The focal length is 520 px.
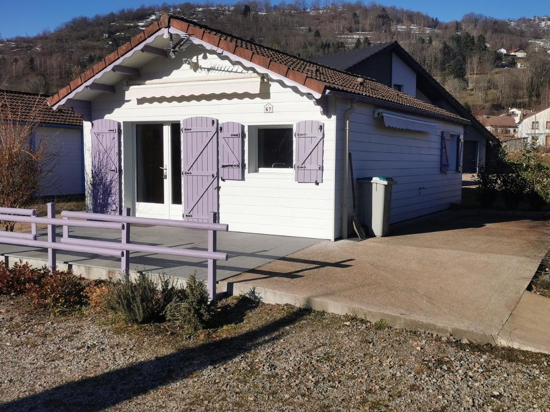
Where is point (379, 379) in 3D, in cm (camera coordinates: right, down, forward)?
(83, 137, 407)

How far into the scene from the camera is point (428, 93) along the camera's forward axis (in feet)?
65.2

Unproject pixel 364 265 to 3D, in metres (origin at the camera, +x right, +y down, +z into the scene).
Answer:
(1.26, 0.83, 7.22)

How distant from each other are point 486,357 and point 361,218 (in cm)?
545

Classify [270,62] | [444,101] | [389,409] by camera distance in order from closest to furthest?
[389,409]
[270,62]
[444,101]

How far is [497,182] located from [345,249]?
8.71 m

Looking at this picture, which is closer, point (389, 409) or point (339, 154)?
point (389, 409)

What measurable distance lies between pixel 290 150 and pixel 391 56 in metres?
10.6

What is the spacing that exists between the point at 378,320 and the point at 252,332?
50.2 inches

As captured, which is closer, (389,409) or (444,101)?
(389,409)

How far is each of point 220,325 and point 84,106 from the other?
7.50 meters

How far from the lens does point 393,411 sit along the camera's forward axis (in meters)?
3.60

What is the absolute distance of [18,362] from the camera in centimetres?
471

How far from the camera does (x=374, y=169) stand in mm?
10300

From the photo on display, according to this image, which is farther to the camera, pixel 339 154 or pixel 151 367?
pixel 339 154

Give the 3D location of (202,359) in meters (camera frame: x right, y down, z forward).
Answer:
(-0.65, 1.36, 4.58)

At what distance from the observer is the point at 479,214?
13859mm

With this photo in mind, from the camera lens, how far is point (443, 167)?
14.1 m

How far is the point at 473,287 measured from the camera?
6.14m

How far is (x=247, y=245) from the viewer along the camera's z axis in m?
8.58

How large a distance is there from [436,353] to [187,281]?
2.85 m

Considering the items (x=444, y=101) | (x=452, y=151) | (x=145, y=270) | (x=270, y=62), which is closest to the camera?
(x=145, y=270)

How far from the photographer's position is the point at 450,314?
513 cm
